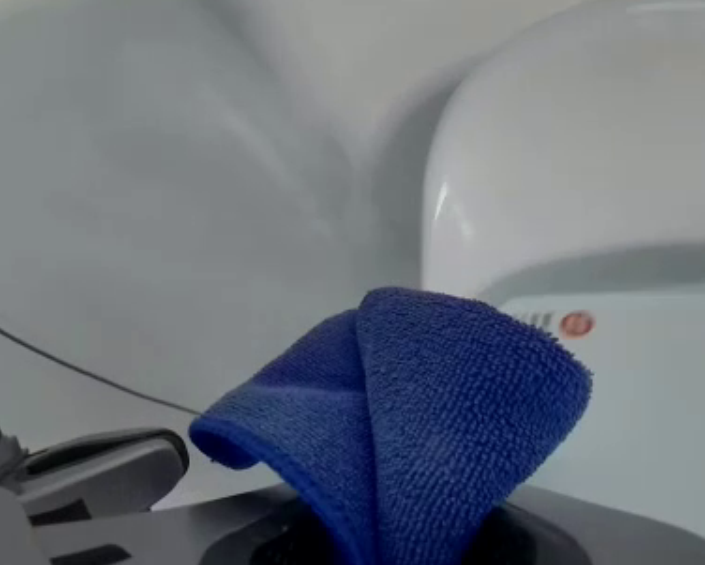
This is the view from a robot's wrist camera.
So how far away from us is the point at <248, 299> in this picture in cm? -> 54.1 cm.
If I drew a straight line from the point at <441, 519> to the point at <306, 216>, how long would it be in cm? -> 65.9 cm.
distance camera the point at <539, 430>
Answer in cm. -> 5.2 cm.
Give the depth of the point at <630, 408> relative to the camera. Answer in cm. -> 10.1 cm.
